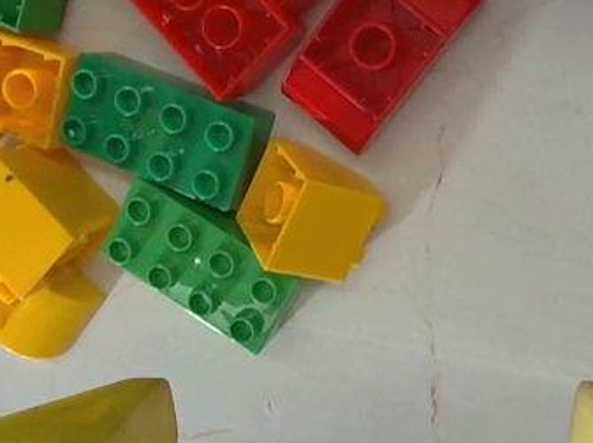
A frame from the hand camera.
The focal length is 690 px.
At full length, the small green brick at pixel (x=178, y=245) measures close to 63 millimetres.
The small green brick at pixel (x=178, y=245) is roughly 33 millimetres across.
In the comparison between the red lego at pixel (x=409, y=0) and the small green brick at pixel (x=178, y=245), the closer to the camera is the red lego.
